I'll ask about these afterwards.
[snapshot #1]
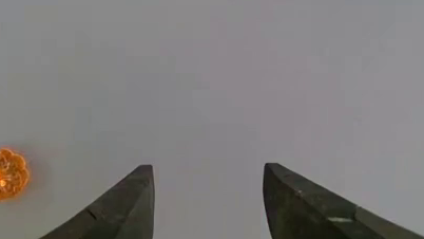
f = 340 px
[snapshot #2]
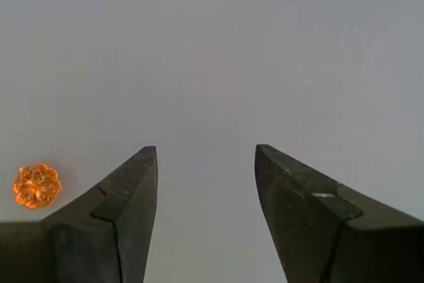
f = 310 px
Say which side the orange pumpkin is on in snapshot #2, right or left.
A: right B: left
B
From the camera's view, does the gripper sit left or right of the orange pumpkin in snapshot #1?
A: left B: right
B
